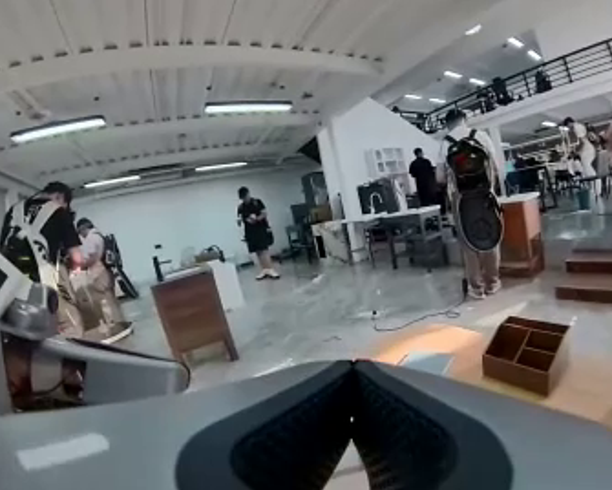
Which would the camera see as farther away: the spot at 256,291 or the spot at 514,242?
The spot at 256,291.
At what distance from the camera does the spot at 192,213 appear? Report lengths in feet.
About 16.4 ft.
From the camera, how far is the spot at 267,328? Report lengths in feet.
About 8.7 ft.
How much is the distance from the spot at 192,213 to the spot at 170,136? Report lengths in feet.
About 4.7 ft.
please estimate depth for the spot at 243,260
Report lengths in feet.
About 17.3 ft.
